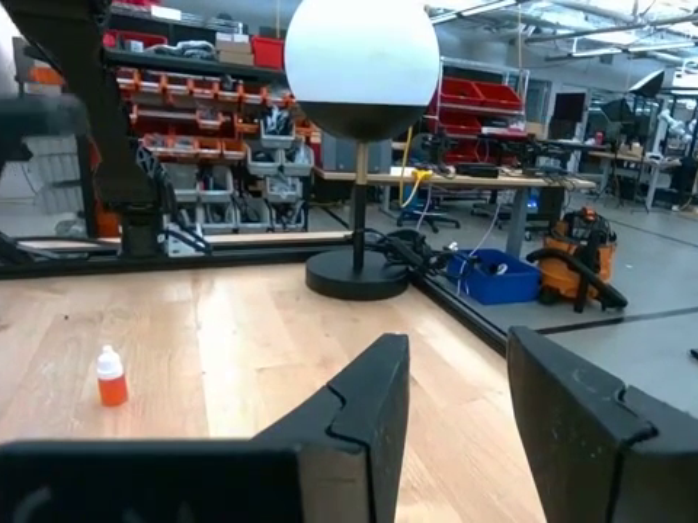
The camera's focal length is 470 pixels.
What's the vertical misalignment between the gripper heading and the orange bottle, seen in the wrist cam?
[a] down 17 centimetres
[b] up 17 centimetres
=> [a] down 17 centimetres
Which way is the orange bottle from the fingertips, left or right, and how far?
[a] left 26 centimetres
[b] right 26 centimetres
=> [a] left 26 centimetres
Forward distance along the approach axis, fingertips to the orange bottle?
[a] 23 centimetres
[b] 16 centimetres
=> [a] 23 centimetres
